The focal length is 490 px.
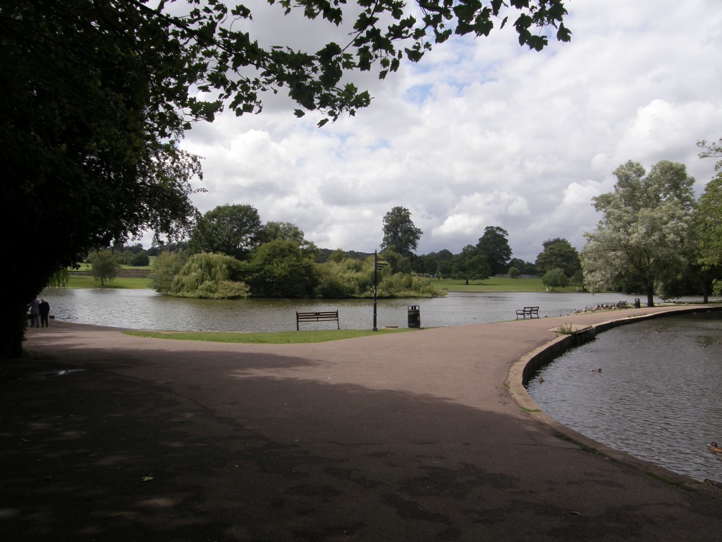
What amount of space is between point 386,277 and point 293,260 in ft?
44.4

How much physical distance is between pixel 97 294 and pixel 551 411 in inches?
2517

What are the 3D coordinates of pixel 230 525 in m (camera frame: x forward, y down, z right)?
(3.61, 1.85, -0.95)

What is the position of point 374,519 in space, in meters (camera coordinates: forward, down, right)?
(3.82, 1.91, 0.11)

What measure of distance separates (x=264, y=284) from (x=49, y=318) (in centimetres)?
4168

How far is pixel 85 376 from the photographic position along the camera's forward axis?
9.18 m

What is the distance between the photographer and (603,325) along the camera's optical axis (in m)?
26.5

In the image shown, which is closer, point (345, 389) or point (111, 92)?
point (111, 92)

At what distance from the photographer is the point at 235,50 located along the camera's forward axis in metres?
6.06

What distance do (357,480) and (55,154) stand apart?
7372 mm

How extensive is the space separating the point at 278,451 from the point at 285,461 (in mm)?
336

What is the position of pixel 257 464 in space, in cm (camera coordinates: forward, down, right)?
(489, 191, -102)

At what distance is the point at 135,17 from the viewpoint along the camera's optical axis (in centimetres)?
603

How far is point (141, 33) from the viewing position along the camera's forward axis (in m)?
6.09

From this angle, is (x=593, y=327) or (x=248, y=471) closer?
(x=248, y=471)

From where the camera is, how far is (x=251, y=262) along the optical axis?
71000 mm

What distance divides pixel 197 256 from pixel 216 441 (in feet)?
189

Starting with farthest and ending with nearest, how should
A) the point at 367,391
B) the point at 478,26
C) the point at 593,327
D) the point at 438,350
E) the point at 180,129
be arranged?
1. the point at 593,327
2. the point at 438,350
3. the point at 180,129
4. the point at 367,391
5. the point at 478,26

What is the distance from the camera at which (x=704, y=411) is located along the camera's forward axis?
961cm

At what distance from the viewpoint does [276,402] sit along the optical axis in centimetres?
757

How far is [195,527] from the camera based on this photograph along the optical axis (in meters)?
3.56

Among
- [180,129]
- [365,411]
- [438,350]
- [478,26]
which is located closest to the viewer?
[478,26]
